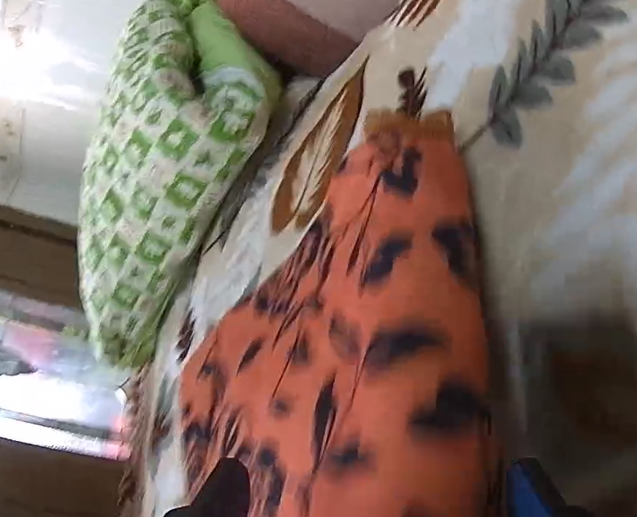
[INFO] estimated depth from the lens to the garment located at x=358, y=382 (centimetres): 14.8
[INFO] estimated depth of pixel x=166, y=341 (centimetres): 65.1
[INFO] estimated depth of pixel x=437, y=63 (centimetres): 28.3
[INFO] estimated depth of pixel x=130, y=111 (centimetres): 47.8
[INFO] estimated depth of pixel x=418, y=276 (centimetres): 15.2
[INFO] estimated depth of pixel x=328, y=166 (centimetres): 36.9
